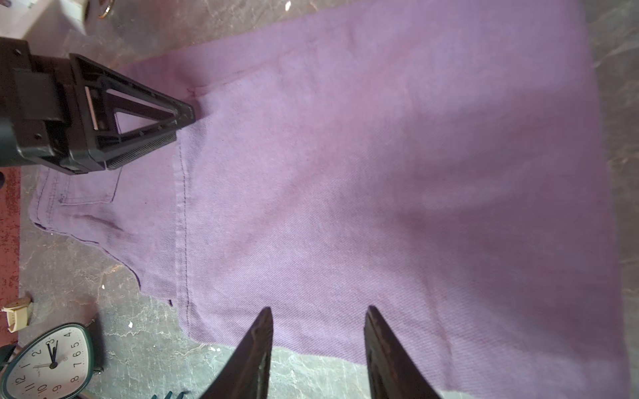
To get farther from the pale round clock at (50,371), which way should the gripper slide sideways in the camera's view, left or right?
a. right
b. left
a
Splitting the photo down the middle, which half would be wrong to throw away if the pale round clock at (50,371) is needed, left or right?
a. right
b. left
b
